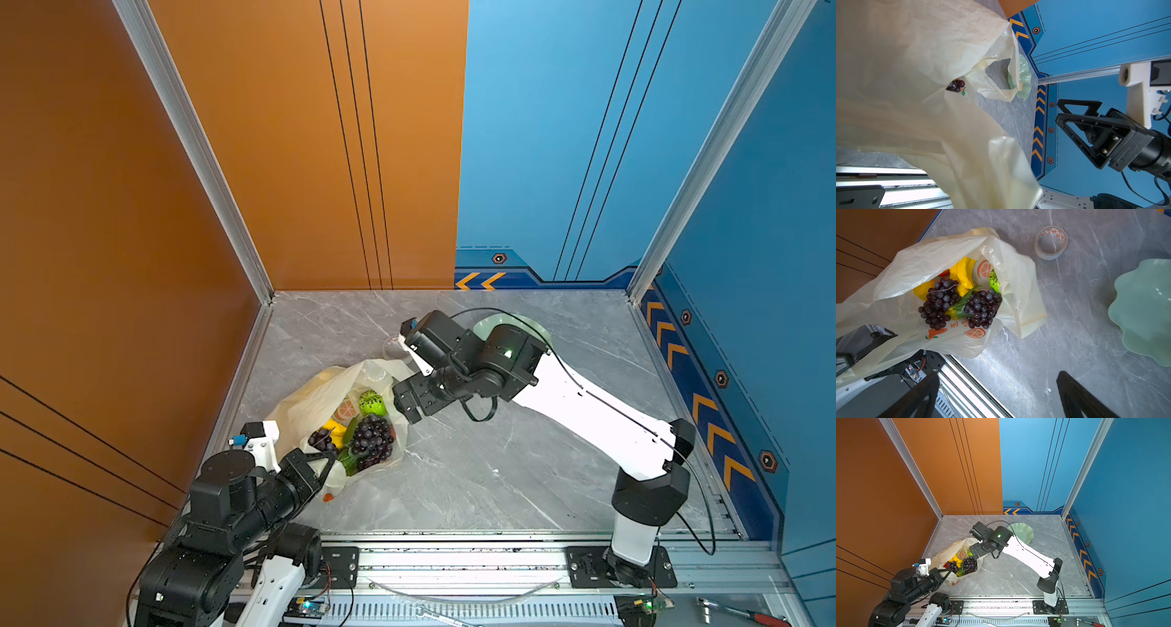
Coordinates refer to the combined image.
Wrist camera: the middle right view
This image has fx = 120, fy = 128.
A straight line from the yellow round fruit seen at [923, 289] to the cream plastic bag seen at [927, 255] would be 195 mm long.
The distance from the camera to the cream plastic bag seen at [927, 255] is 194 mm.
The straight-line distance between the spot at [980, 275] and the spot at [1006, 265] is 233 mm.
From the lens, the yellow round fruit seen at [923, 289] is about 353 mm away.
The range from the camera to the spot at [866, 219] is 351 mm.
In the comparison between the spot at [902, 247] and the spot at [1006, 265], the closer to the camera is the spot at [1006, 265].
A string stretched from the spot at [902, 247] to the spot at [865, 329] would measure 331 mm.
